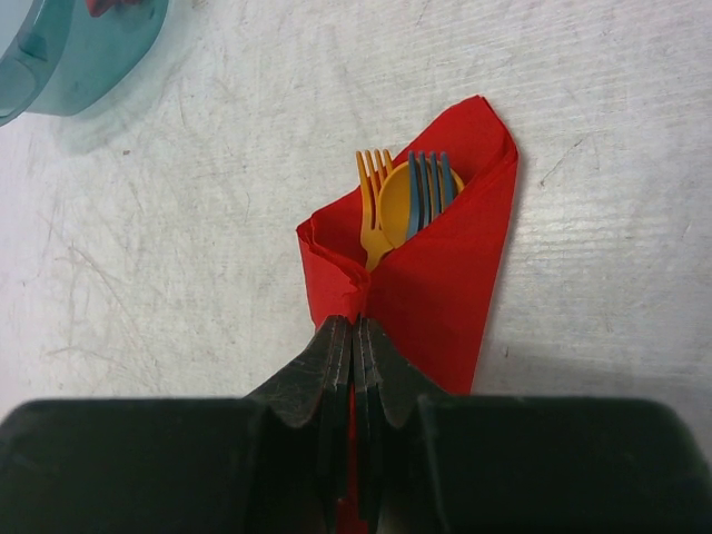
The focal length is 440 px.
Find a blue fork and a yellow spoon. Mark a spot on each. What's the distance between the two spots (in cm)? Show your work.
Blue fork: at (431, 186), depth ≈ 18.1 cm
Yellow spoon: at (394, 197), depth ≈ 18.9 cm
Offset across the image ≈ 1.5 cm
Depth offset = 18.9 − 18.1 = 0.8 cm
Total distance = √(offset across the image² + depth offset²) = √(1.5² + 0.8²) = 1.7 cm
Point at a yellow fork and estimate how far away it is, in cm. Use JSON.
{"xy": [374, 241], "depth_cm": 19.3}
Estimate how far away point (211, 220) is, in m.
0.287
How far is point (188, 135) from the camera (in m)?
0.306
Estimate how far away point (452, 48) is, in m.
0.194
